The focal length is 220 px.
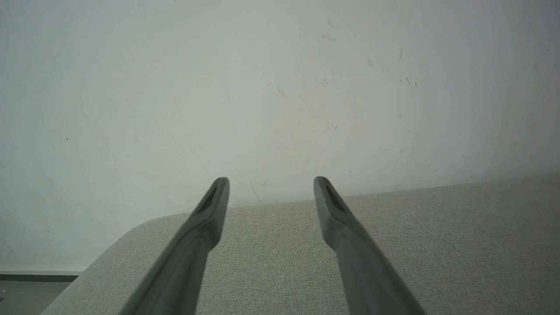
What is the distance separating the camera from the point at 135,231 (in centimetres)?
47.8

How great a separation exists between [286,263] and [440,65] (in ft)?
1.652

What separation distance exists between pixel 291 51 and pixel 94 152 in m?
0.606

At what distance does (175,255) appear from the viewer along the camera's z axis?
0.063 metres

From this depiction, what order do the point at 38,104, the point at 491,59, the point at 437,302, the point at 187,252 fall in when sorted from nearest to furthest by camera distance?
the point at 187,252 < the point at 437,302 < the point at 491,59 < the point at 38,104

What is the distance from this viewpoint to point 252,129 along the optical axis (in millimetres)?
541

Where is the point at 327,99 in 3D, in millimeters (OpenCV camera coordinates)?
(111, -122, 499)

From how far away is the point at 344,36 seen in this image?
448 mm

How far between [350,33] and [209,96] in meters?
0.346

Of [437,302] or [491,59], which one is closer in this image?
[437,302]

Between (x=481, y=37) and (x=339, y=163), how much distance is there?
0.401 meters

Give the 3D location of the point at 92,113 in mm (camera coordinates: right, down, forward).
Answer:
(-492, -104, 552)

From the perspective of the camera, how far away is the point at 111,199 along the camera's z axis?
650mm

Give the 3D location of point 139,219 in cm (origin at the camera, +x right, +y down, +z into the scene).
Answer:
(-44.1, 21.1, 67.2)

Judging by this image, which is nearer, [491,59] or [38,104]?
[491,59]

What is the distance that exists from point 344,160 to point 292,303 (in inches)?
15.01

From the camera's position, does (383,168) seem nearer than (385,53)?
No

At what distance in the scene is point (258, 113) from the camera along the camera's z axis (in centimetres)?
52.4

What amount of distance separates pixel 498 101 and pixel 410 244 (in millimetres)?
442

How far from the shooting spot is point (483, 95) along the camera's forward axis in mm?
463

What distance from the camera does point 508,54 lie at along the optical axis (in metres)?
0.427

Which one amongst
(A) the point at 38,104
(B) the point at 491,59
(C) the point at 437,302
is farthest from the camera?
(A) the point at 38,104

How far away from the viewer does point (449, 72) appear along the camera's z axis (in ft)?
1.486
